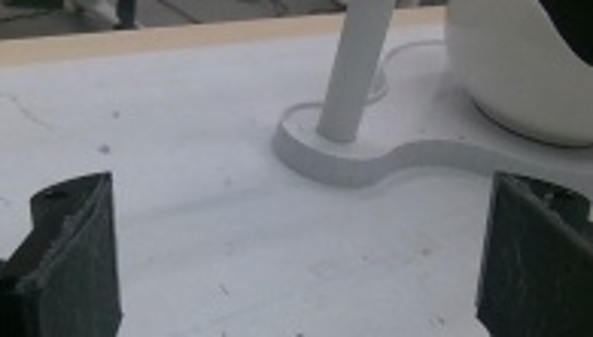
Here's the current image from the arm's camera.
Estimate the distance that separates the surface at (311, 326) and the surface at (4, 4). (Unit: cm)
203.9 cm
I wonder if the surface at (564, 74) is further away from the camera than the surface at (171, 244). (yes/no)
yes
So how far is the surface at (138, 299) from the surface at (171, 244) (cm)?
3.3 cm
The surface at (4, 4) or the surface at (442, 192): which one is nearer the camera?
the surface at (442, 192)
